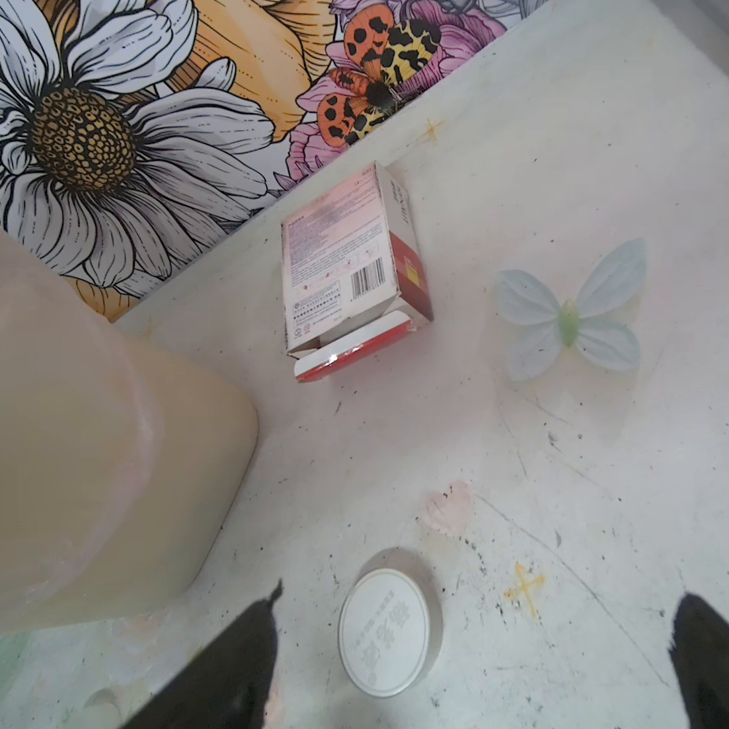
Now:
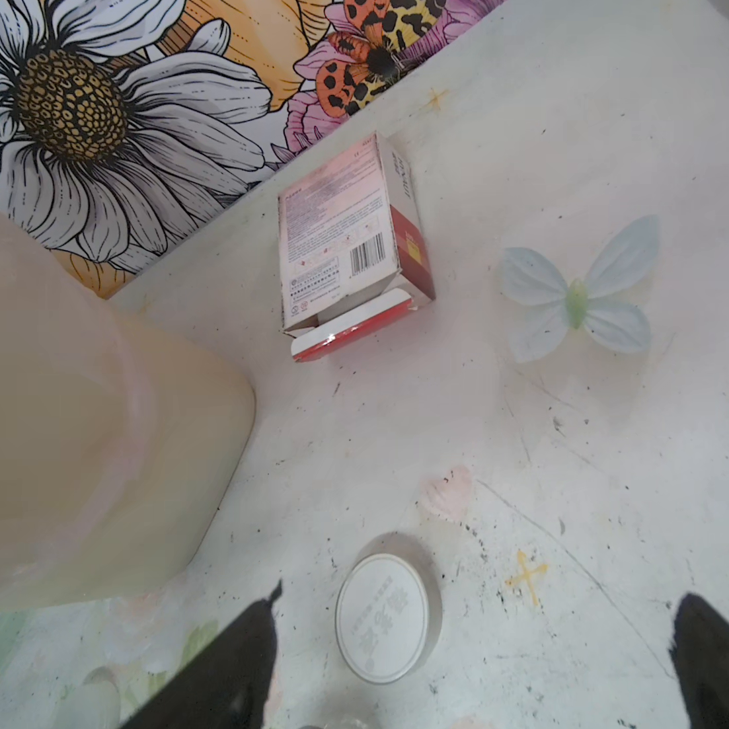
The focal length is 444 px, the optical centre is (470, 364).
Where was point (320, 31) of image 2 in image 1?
[322, 67]
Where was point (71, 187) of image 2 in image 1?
[79, 216]
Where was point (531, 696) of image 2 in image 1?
[530, 706]
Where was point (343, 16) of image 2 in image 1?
[343, 53]
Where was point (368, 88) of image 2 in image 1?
[367, 119]
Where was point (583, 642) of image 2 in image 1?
[581, 652]
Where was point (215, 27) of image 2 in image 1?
[222, 65]
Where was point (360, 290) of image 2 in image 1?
[361, 312]
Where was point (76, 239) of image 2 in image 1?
[83, 265]
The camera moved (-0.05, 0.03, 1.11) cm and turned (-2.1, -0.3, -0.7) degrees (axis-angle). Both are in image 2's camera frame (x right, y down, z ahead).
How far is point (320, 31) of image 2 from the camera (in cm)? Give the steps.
Match in image 1: (322, 67)
Lens distortion: small, but non-square pixels can throw off triangulation
Depth by eye ≈ 41.1 cm
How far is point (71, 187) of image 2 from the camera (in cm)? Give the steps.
Match in image 1: (79, 216)
Lens distortion: small, but non-square pixels can throw off triangulation
Depth by eye ≈ 45.4 cm
